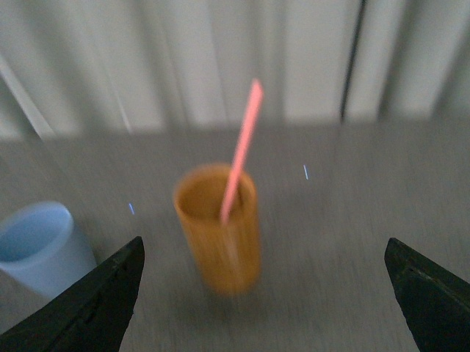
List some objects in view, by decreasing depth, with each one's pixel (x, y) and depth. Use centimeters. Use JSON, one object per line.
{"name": "white curtain", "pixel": [67, 67], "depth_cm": 56.0}
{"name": "light blue cup", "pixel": [56, 263], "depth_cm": 27.9}

